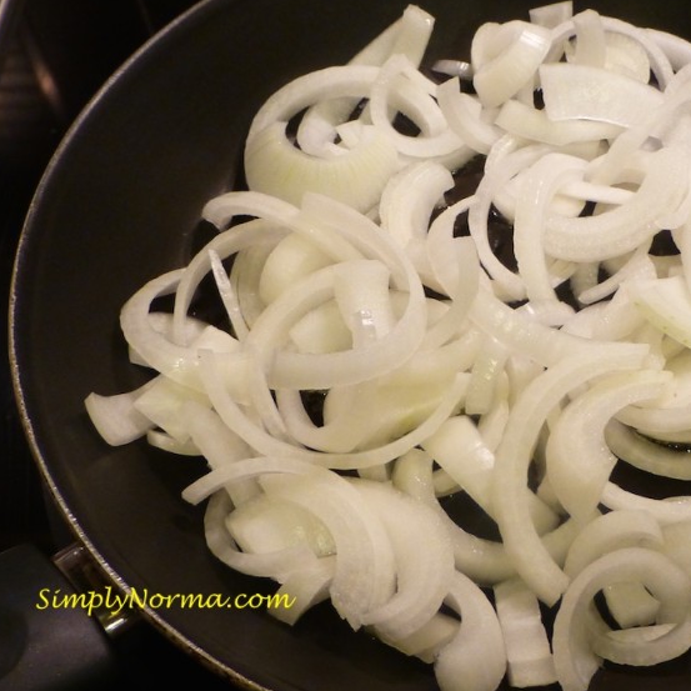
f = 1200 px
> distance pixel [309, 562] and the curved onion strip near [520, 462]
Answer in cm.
Straight line: 5.5 cm.
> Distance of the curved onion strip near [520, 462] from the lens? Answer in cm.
Somewhere near 28.3 cm.
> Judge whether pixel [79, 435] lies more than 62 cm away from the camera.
no
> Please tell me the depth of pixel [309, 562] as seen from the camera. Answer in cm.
Depth: 27.9 cm.
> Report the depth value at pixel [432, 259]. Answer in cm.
31.1 cm, roughly.
